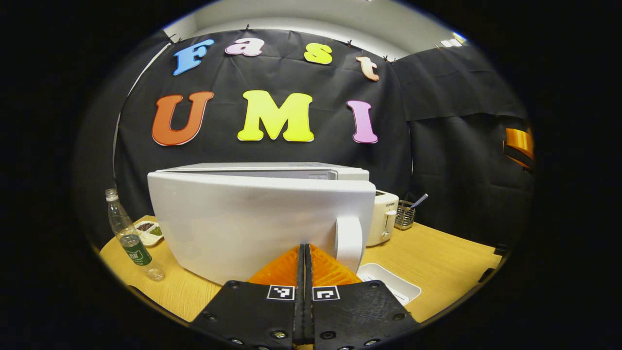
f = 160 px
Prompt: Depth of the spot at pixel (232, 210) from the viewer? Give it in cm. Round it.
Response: 13 centimeters

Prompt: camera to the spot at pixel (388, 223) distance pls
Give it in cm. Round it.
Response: 36 centimeters

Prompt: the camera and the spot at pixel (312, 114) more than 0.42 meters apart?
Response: Yes

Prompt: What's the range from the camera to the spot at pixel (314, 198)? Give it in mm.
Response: 137 millimeters

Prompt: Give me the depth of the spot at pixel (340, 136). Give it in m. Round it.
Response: 0.71 meters

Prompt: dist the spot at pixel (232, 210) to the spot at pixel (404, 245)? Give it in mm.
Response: 440 millimeters

